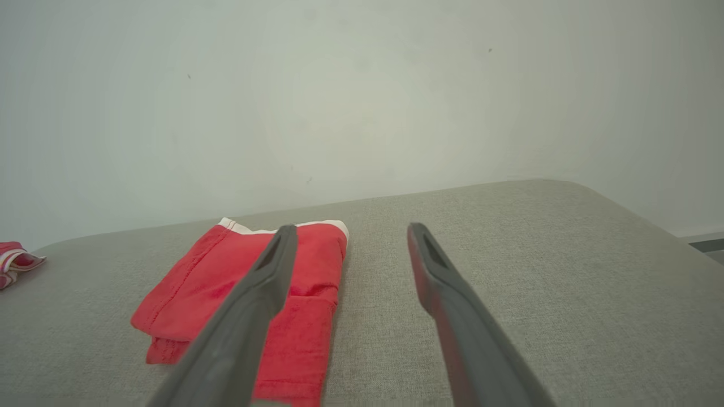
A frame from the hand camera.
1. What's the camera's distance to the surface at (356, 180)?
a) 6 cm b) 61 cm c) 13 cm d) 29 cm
b)
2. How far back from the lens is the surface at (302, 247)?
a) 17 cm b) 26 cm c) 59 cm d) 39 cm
b)
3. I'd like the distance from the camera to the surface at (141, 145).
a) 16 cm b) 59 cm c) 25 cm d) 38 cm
b)
